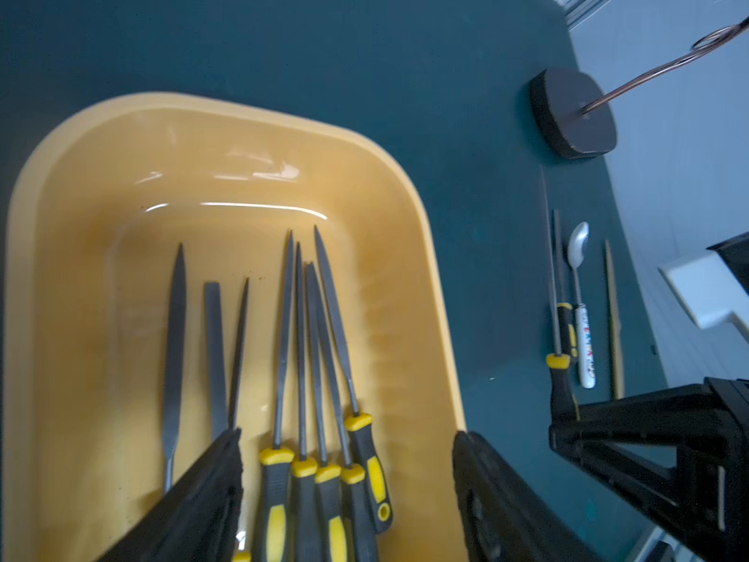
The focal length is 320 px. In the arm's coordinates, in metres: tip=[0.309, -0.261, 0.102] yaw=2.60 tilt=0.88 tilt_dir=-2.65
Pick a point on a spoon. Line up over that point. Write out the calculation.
Spoon: pixel (580, 234)
Going straight down, the gripper lands at: (265, 411)
Error right in the picture ~ 0.361 m
Error up in the picture ~ 0.159 m
Picture right, in the arm's axes = (cos(yaw), sin(yaw)) = (cos(2.60), sin(2.60)) = (-0.857, 0.516)
Picture up, in the arm's axes = (-sin(yaw), cos(yaw)) = (-0.516, -0.857)
Move = error right * picture right + error up * picture up = 0.361 * (-0.857, 0.516) + 0.159 * (-0.516, -0.857) = (-0.391, 0.050) m
Goal = tip + move = (0.309, -0.261) + (-0.391, 0.050) = (-0.082, -0.211) m
Distance to move = sqrt((-0.391)**2 + 0.050**2) = 0.394 m
Lined up to begin with (within 0.02 m)? 0.394 >= 0.02, so no
